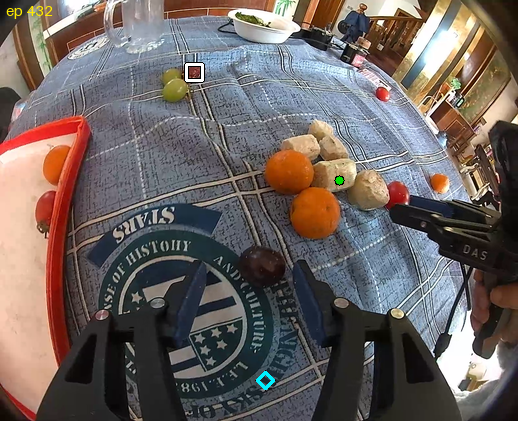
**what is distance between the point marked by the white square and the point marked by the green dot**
I'd say 20.4 cm.

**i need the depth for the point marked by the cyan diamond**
The point marked by the cyan diamond sits about 9.9 cm away.

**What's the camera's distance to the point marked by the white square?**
That's 19.1 cm.

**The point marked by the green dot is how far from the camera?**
Around 14.7 cm.

